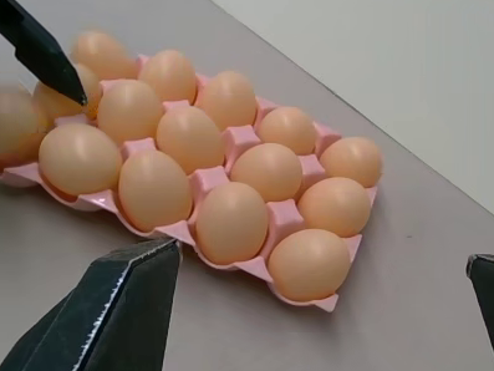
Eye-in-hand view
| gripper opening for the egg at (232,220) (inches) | 1.5 |
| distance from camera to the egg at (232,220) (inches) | 10.1 |
